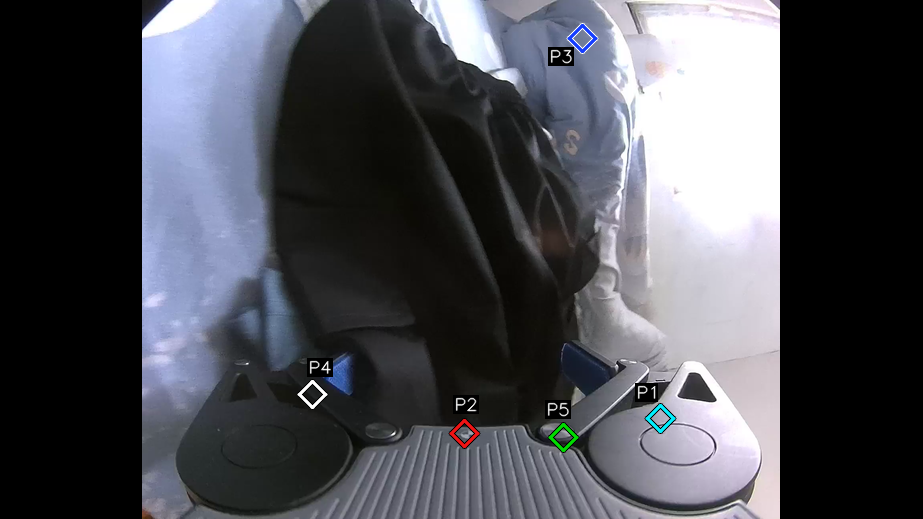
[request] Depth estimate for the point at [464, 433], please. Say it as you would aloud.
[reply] six centimetres
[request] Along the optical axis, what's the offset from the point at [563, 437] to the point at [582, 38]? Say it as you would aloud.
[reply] fifty-four centimetres
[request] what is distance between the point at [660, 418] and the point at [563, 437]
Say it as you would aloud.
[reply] three centimetres
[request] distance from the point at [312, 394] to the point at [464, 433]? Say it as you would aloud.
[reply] four centimetres
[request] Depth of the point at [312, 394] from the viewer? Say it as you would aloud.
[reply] seven centimetres
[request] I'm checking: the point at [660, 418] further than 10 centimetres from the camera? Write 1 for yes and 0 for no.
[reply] 0
